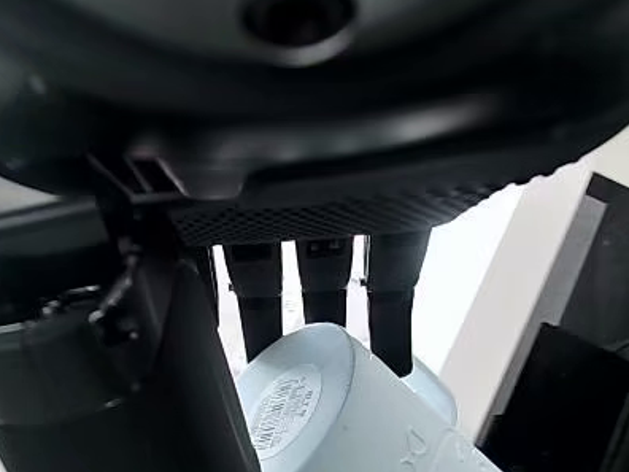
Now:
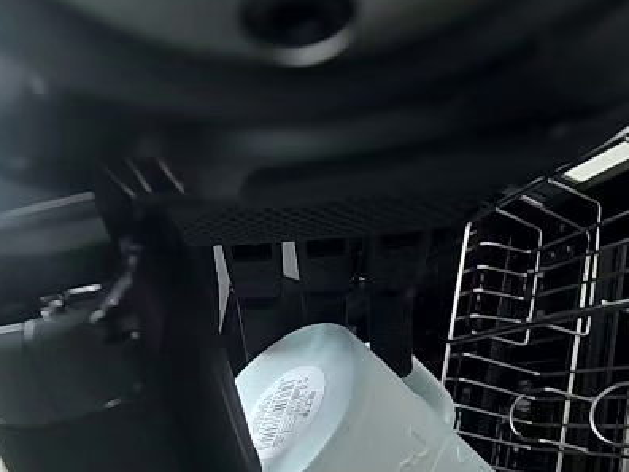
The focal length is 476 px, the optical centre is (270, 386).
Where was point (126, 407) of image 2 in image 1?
on the gripper
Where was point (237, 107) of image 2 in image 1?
on the gripper
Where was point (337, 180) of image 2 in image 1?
on the gripper
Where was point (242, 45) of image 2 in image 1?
on the gripper
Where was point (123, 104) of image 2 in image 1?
on the gripper
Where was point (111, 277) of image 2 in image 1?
on the gripper
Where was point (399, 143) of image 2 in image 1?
on the gripper
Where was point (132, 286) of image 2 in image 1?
on the gripper
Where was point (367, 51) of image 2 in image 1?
on the gripper
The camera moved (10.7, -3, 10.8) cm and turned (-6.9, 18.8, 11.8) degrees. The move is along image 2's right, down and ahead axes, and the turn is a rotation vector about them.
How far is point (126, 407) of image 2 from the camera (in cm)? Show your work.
Match in image 1: it moves with the camera, so can't triangulate
Depth by eye ≈ 5.6 cm
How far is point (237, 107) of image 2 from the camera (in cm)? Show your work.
Match in image 1: it moves with the camera, so can't triangulate
Depth by eye ≈ 4.3 cm
